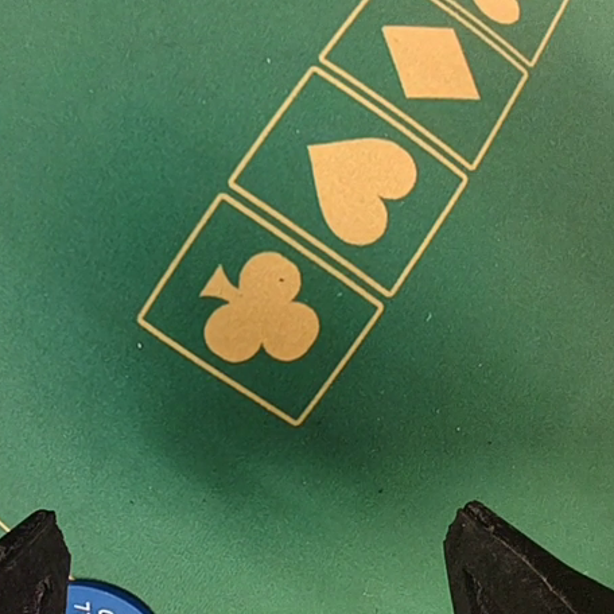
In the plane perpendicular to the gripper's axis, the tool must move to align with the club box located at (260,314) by 0.2 centimeters right and 3.1 centimeters up.
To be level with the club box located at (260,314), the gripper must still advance 5.0 centimeters.
